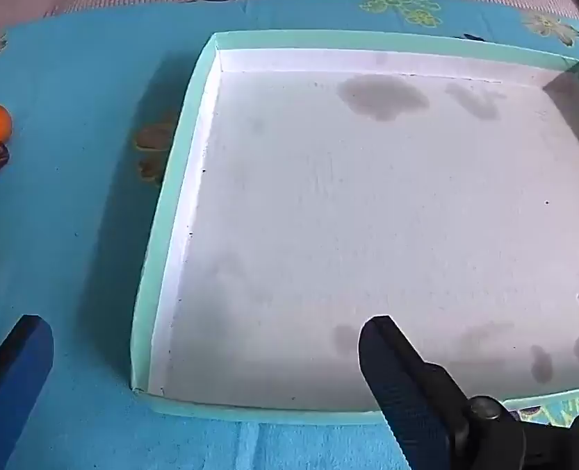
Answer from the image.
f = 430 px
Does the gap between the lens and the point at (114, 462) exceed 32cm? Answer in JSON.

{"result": false}

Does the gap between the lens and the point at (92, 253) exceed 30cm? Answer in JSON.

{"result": false}

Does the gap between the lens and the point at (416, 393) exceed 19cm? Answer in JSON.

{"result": false}

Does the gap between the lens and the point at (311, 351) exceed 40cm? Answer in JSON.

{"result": false}

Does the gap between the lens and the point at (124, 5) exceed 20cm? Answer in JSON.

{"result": true}

